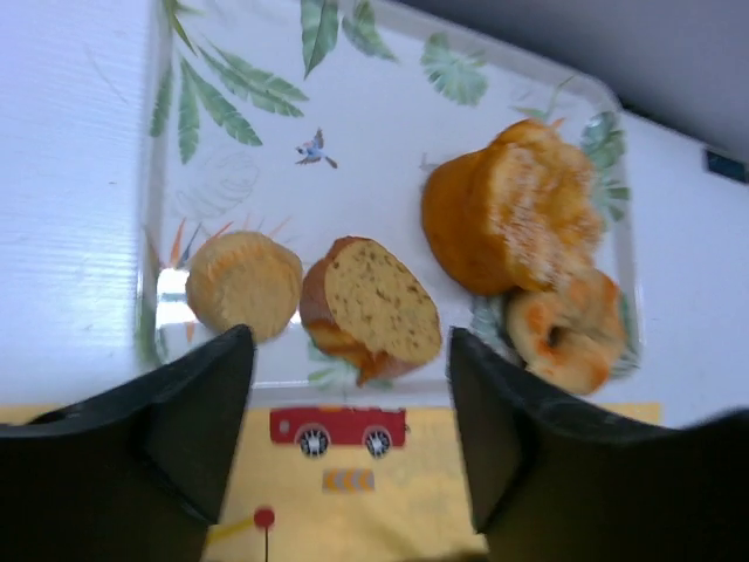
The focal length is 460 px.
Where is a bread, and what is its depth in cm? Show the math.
Position in the image: (368, 313)
Edge pixels: (317, 262), (421, 366)
Size in the image = sqrt((421 - 317)**2 + (366 - 262)**2) = 147 px
Actual size ~ 10.1 cm
Distance from the camera = focal length * actual size / size in the image = 460 * 10.1 / 147 = 31.6 cm
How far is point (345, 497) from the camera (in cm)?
31.1
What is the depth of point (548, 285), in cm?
30.9
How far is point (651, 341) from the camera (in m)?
0.48
